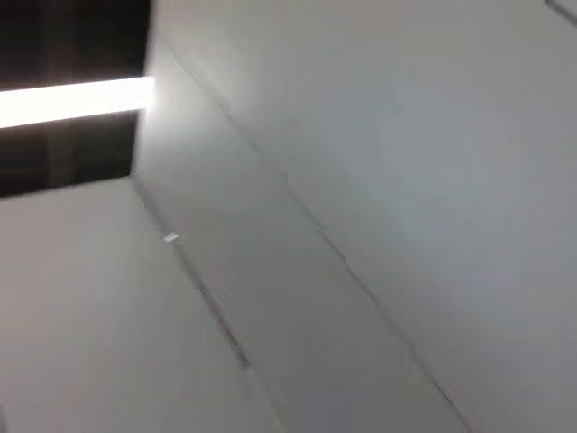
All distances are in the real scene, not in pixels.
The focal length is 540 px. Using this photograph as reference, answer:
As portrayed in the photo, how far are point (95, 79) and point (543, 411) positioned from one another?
11.629 ft

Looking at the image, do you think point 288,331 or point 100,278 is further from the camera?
point 100,278

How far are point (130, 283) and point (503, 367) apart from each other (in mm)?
736

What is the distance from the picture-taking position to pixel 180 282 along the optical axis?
43.68 inches

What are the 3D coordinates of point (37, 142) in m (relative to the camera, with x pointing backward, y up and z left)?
(-3.770, 0.518, 1.759)

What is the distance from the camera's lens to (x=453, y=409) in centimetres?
64.1

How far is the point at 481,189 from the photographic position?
0.539 meters

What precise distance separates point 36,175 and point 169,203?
3295 mm

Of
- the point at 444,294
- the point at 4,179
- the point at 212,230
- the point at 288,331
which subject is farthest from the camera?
the point at 4,179

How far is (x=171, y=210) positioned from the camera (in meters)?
1.156

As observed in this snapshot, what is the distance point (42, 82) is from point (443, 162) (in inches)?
133.04

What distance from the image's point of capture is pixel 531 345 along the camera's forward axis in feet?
1.764

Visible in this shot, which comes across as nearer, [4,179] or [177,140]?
[177,140]

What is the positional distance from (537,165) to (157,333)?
29.60 inches

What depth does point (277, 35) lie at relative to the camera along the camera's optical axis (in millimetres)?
729

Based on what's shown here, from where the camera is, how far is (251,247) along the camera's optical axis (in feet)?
3.045

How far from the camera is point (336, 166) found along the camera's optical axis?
70.2cm

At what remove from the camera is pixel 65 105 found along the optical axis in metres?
3.048

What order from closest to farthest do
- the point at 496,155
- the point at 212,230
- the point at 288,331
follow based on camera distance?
the point at 496,155, the point at 288,331, the point at 212,230

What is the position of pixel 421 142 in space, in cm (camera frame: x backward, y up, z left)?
(-58.4, 8.0, -13.5)

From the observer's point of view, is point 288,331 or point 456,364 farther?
point 288,331

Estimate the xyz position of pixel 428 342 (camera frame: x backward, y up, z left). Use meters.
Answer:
(-0.647, -0.147, -0.158)

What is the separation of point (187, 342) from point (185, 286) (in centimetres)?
12.9
